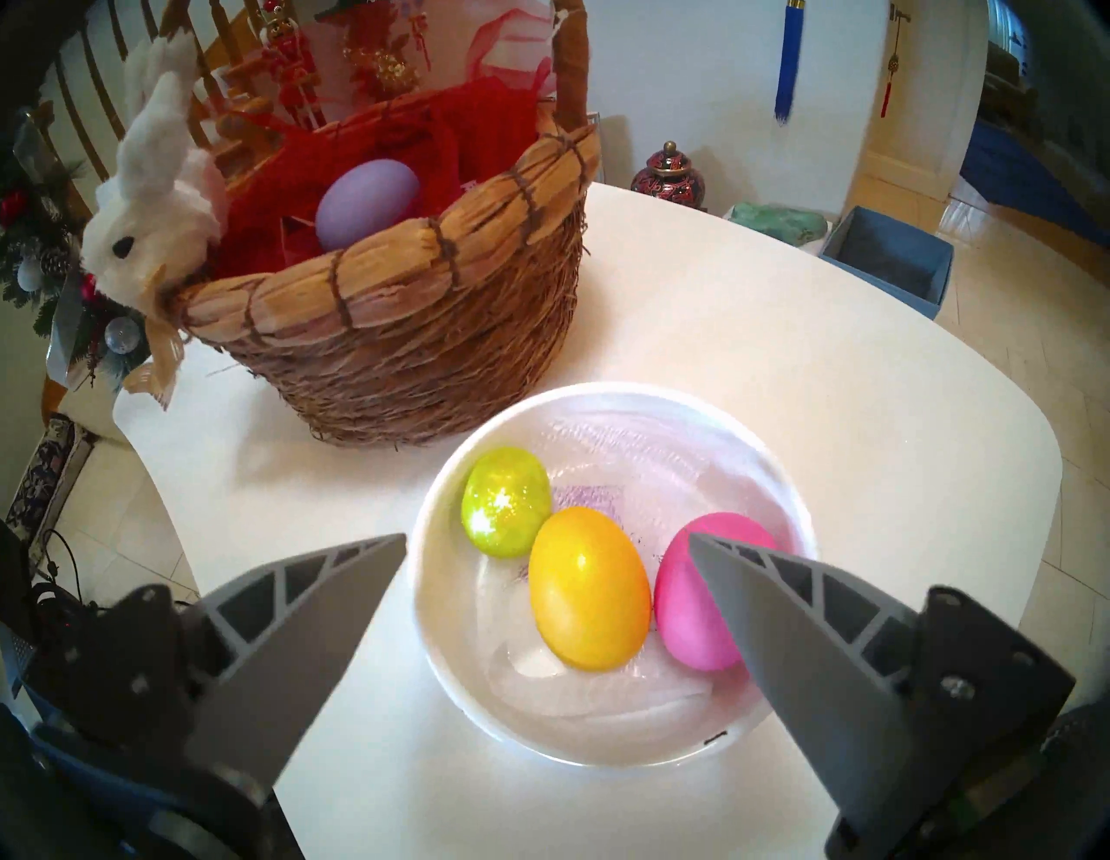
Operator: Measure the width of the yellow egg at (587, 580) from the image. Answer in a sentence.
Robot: The real-world width of the yellow egg at (587, 580) is close to 3.8 cm.
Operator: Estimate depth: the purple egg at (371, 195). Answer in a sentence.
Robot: The purple egg at (371, 195) has a depth from the camera of 17.1 cm.
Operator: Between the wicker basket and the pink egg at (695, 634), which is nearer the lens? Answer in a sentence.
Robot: The pink egg at (695, 634) and the wicker basket differ in depth, and the closer of them is the pink egg.
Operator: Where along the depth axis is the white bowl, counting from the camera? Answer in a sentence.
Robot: From the viewpoint of this photo, the white bowl is 18.4 cm away.
